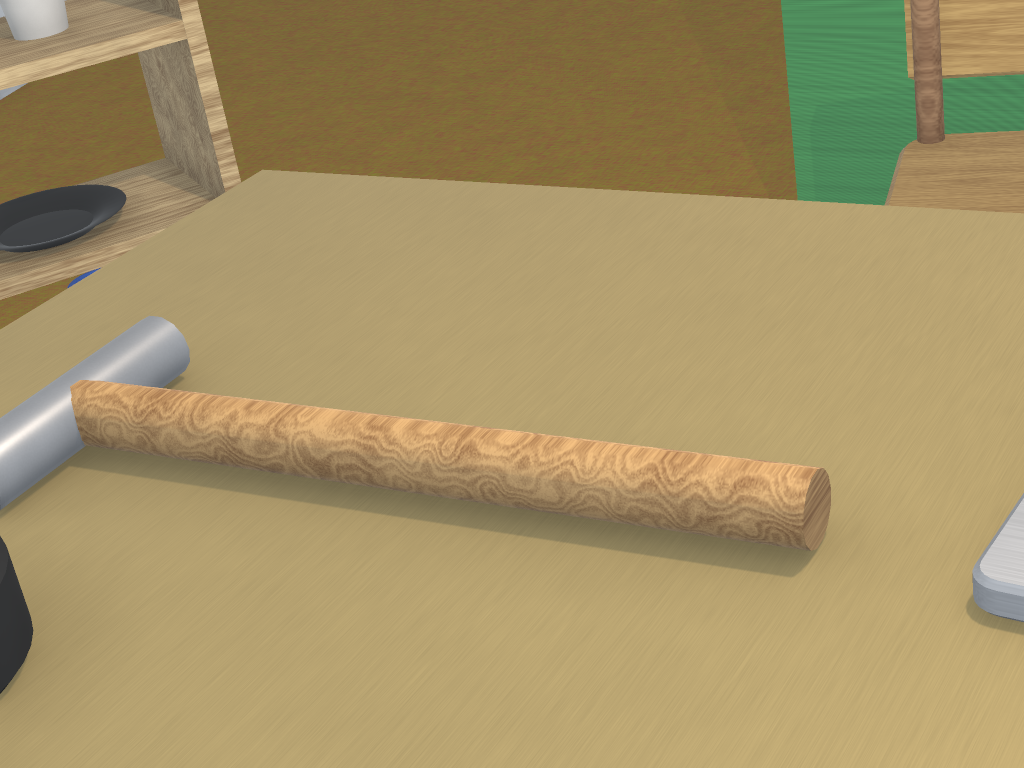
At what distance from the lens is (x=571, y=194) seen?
0.800 meters

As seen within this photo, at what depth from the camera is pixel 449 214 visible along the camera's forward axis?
802mm

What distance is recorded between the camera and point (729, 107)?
336.0 cm

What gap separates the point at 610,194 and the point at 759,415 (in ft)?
0.772

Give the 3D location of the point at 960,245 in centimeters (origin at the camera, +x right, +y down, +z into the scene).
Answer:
(18.1, -5.6, 68.1)

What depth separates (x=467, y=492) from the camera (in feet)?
1.798

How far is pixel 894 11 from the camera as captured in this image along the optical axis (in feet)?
7.701

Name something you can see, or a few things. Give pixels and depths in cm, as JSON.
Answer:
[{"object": "hammer", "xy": [399, 451], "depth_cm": 55.7}]

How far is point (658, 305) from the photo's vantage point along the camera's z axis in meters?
0.675

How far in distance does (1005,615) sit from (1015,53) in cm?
133.9

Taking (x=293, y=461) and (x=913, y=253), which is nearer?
(x=293, y=461)

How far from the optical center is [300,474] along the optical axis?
585 mm

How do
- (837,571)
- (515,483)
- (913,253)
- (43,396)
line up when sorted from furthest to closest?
(913,253)
(43,396)
(515,483)
(837,571)

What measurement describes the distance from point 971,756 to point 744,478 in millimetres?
115

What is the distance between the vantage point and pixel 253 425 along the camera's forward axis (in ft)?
1.923

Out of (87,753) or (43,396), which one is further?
(43,396)

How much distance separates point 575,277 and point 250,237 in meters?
0.187

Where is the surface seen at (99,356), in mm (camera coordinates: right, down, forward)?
(-159, -11, 650)
